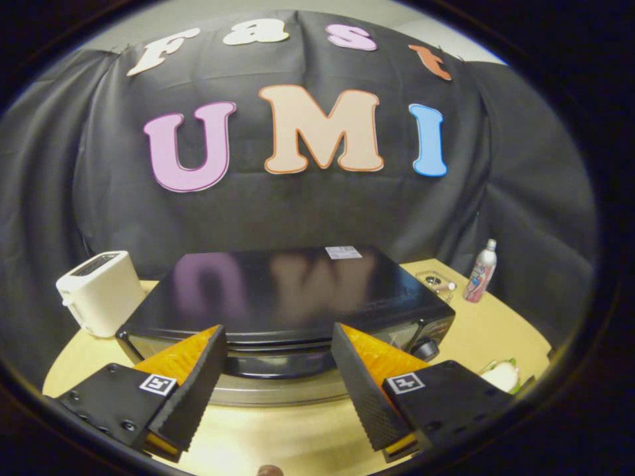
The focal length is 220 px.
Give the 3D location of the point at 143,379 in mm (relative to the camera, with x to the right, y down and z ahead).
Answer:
(-67, 66, 46)

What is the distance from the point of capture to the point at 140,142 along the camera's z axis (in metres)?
0.420

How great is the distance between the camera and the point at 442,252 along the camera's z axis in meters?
0.800

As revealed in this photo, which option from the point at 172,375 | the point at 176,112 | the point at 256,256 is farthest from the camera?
the point at 176,112

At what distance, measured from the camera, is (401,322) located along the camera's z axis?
0.546 ft

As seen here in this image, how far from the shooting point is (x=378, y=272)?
265 millimetres

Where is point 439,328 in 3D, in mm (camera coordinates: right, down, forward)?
(126, 99, 173)

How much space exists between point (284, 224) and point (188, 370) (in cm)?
54.8

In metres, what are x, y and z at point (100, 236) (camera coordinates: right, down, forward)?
(-0.729, -0.018, 0.460)

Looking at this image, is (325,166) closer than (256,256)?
No

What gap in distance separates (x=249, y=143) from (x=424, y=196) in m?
0.599

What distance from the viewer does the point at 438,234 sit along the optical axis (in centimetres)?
76.0

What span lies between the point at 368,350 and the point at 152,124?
29.52 inches

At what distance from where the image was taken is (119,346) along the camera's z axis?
0.235m

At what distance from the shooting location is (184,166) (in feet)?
1.589

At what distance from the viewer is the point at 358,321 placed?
0.169 meters

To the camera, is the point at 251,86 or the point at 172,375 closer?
the point at 172,375

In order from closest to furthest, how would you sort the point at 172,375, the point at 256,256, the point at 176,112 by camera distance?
the point at 172,375 → the point at 256,256 → the point at 176,112

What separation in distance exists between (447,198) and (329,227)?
502 millimetres

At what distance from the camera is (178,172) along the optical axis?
0.484m

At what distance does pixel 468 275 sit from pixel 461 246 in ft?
0.797

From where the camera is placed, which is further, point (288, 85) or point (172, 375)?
point (288, 85)

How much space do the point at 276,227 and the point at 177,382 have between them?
559 millimetres
